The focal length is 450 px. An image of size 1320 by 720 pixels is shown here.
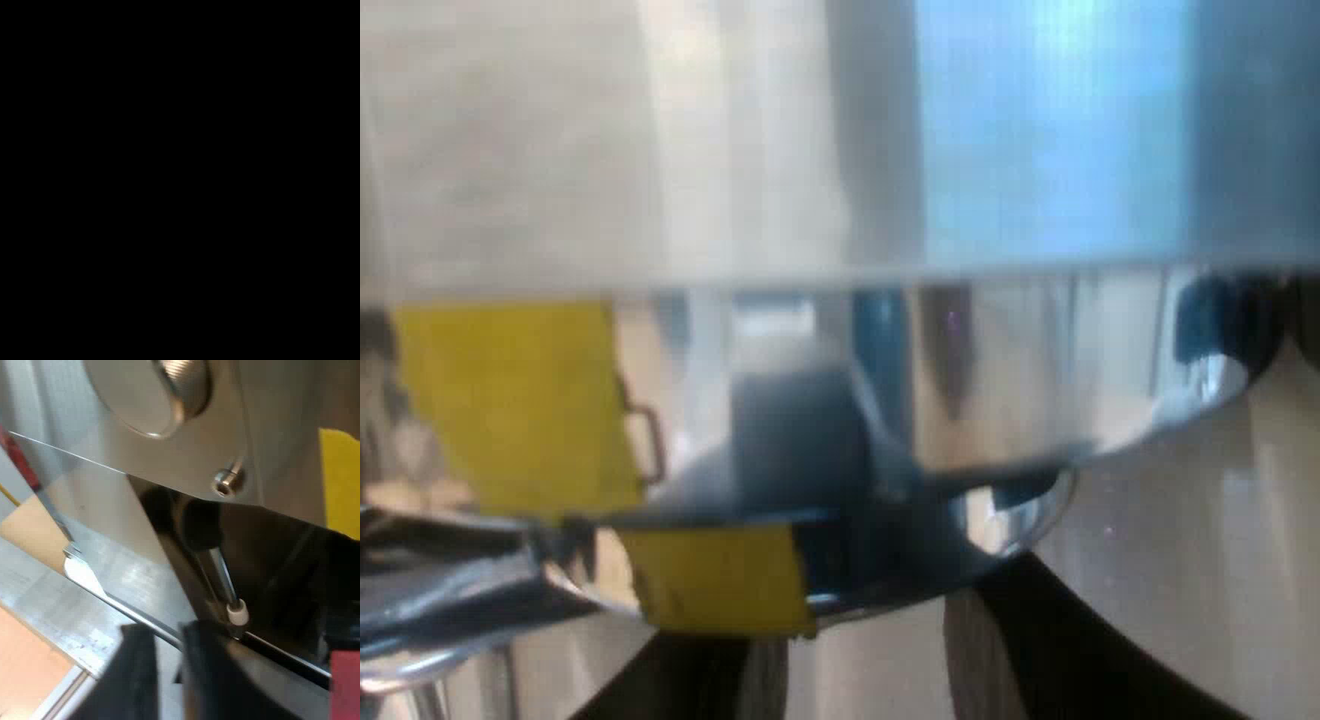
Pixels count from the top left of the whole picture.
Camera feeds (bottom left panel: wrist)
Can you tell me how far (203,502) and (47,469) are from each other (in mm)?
111

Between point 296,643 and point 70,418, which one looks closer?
point 70,418

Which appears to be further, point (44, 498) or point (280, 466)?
point (44, 498)

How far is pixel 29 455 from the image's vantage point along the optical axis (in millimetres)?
276

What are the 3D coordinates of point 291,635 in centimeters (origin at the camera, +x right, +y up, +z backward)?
(7.4, -6.3, -30.6)

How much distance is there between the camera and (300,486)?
146 mm

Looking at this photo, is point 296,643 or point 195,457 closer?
point 195,457

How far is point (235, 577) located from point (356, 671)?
124 mm

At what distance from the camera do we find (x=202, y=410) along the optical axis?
5.79 inches

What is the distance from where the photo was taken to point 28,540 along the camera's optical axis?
0.49m

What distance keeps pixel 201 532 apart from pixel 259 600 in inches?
4.74

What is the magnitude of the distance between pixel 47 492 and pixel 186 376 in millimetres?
199

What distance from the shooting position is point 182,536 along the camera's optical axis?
22.8 centimetres

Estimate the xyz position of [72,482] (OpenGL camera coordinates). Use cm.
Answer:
(-6.2, 3.3, -26.2)

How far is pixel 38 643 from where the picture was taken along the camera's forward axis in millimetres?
422

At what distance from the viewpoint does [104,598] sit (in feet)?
1.24

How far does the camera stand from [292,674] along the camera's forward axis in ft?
0.28

